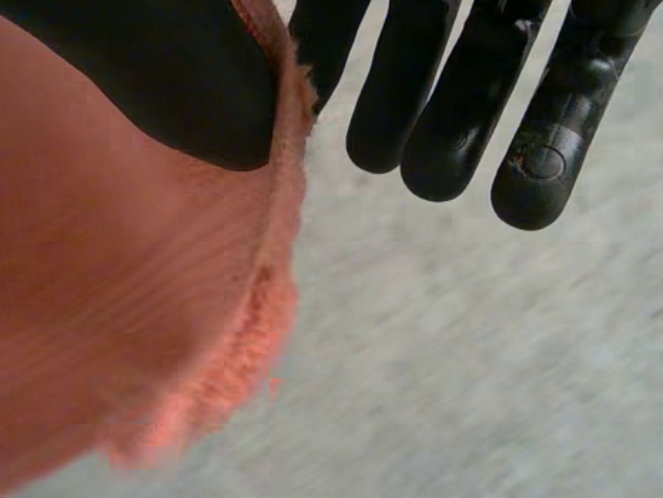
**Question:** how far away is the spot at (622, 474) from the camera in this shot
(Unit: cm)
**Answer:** 67.9 cm

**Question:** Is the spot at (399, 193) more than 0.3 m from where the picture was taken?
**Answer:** yes

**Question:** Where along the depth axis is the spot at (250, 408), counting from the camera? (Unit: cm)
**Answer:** 58.4 cm

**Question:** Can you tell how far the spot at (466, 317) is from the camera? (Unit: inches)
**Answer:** 24.9 in

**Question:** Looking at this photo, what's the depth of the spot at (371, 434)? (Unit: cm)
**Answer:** 61.2 cm

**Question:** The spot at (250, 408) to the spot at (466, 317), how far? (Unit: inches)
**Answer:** 10.0 in

